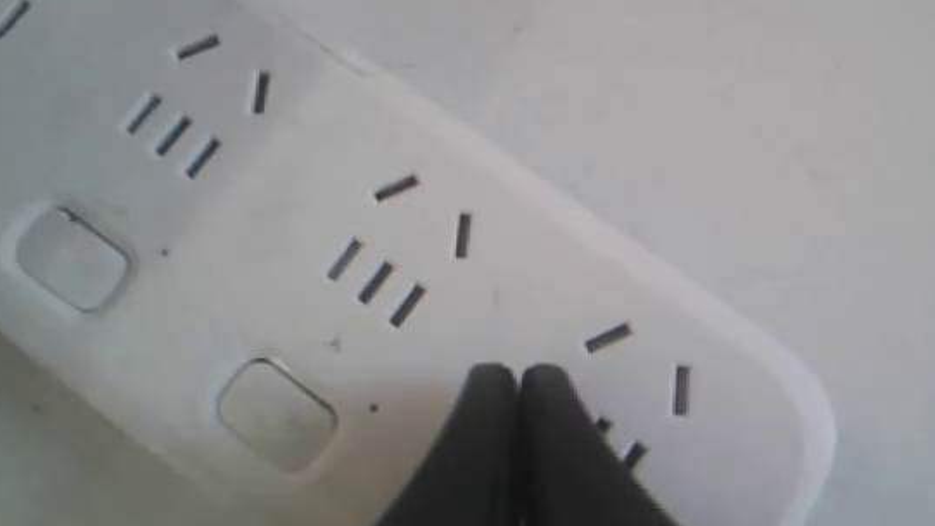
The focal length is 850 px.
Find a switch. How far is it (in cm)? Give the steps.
Location: (275, 414)
Endpoints: (231, 378), (321, 452)
Apparent size = √((321 - 231)² + (452 - 378)²) = 117 px
True size ≈ 1.9 cm
Distance from the camera = focal length × true size / apparent size = 850 × 1.9 / 117 = 13.8 cm
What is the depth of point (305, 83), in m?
0.144
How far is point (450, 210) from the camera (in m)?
0.140
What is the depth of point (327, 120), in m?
0.143
